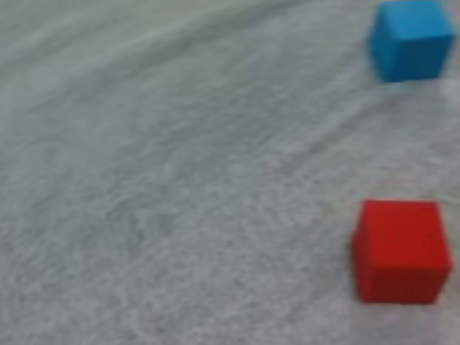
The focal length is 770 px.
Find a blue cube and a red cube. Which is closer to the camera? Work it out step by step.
Blue cube: at (412, 39), depth ≈ 48.8 cm
Red cube: at (403, 264), depth ≈ 37.5 cm
Depths: 37.5 < 48.8
Answer: red cube
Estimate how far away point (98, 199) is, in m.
0.452
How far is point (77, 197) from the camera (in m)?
0.454
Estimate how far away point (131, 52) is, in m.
0.548
